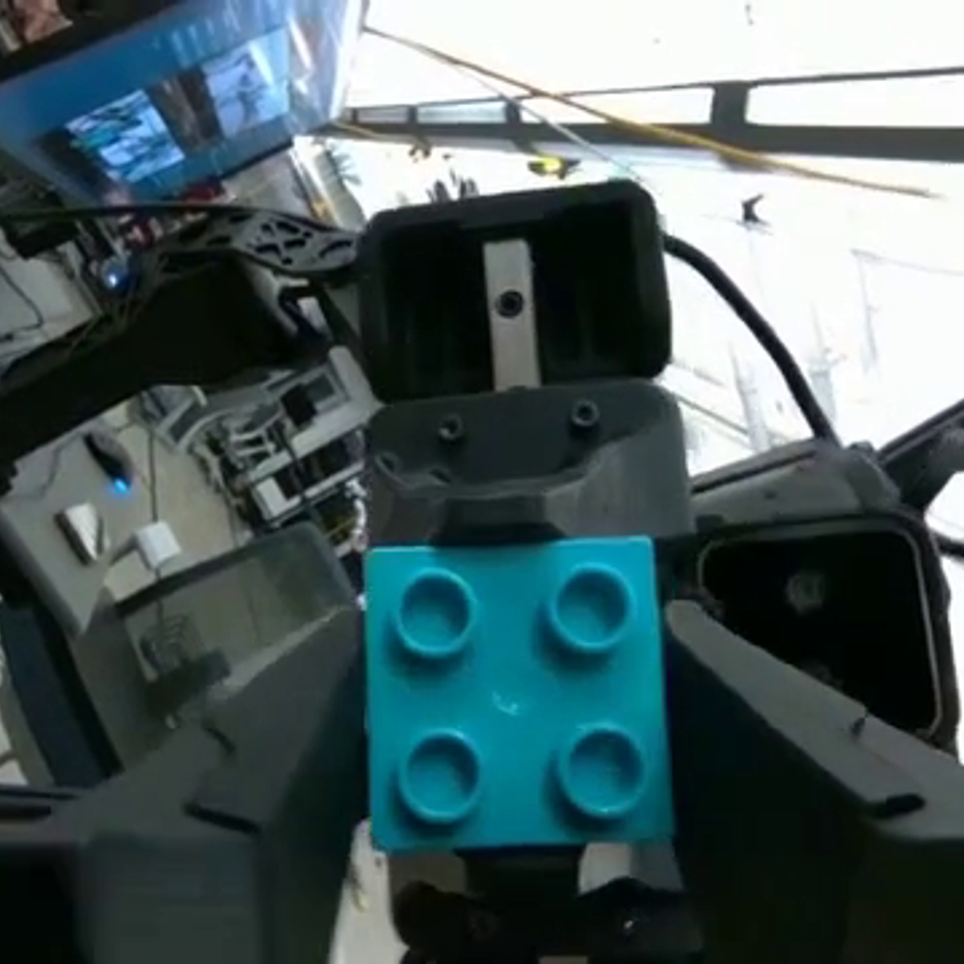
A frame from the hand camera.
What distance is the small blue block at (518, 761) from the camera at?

90 mm

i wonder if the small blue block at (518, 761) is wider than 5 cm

no

